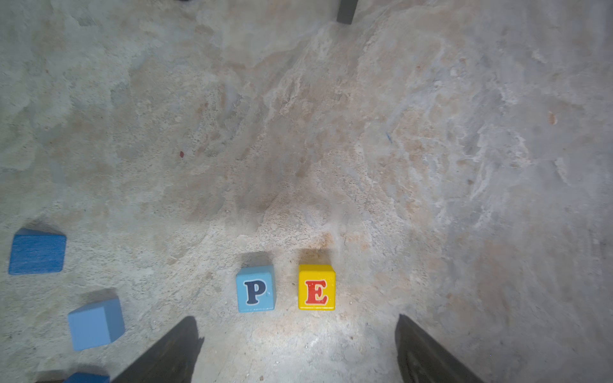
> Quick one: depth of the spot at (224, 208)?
~18.1 cm
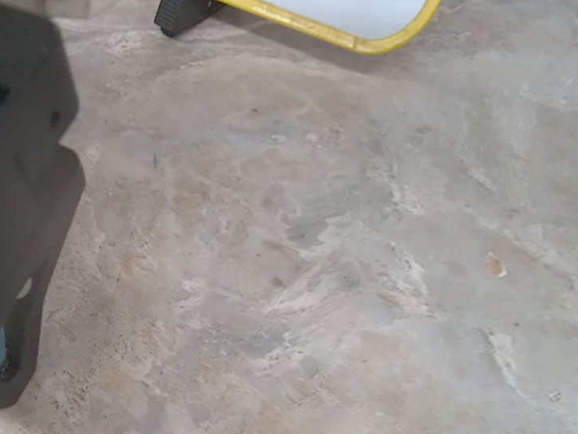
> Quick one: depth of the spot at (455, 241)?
~25.0 cm
